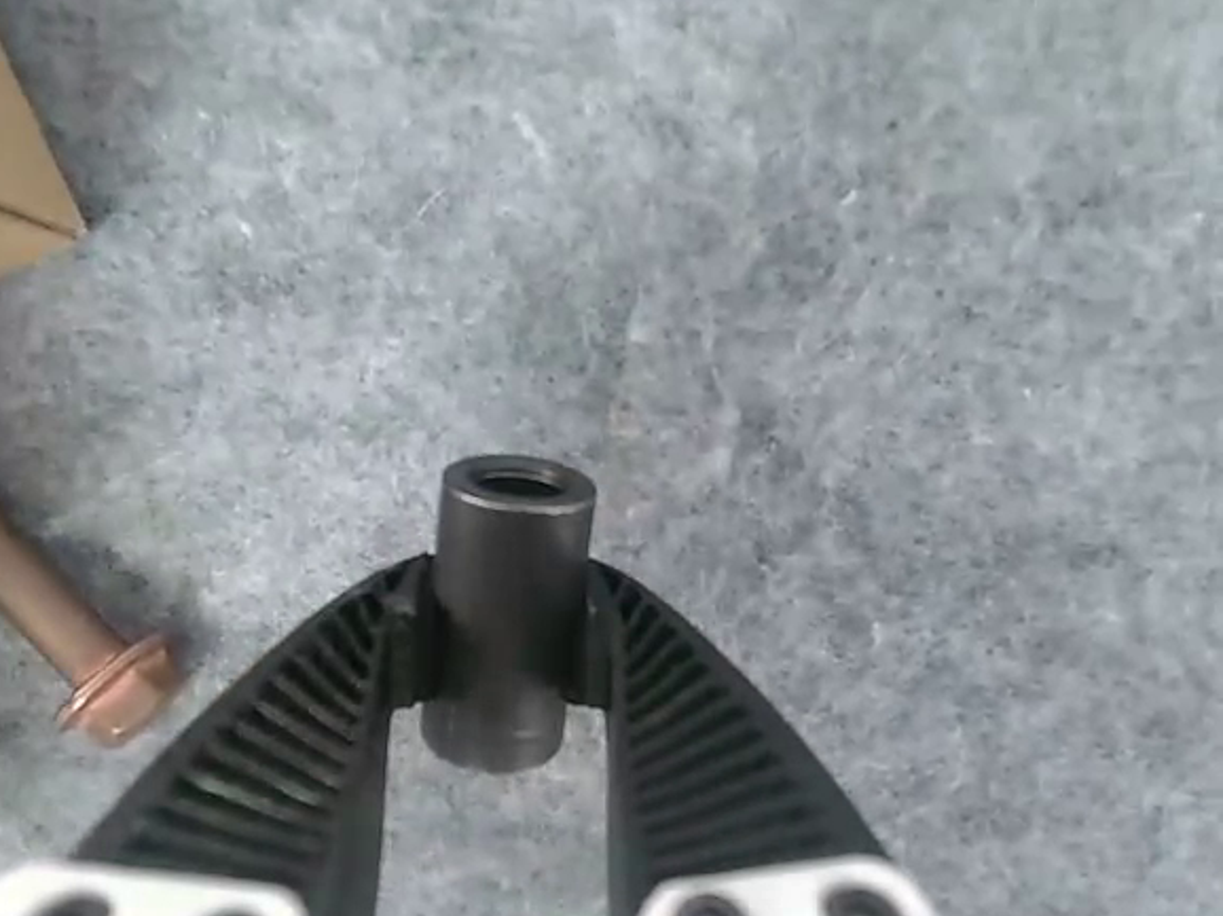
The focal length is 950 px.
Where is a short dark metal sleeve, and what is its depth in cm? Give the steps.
Location: (515, 517)
Edges: (491, 771), (521, 457)
Span in pixels = sqrt((521 - 491)**2 + (771 - 457)**2) = 315 px
Physical span ~ 4.0 cm
Distance = focal length * physical span / span in pixels = 950 * 4.0 / 315 = 12.1 cm
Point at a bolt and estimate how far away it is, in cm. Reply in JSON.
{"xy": [125, 682], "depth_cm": 14.8}
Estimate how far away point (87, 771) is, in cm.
16.4
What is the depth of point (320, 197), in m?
0.151
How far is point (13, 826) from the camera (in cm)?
16.5
